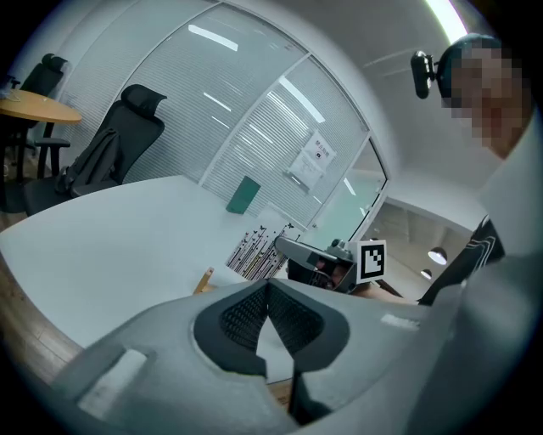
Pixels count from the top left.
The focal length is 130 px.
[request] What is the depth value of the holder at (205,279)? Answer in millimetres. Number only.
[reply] 212
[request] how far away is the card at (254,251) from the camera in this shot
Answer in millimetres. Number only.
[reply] 223
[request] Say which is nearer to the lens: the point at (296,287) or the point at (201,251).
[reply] point at (296,287)
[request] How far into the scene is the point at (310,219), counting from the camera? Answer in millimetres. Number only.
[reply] 1327
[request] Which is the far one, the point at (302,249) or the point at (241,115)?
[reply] point at (241,115)
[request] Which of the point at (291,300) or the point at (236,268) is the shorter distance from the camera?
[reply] point at (291,300)
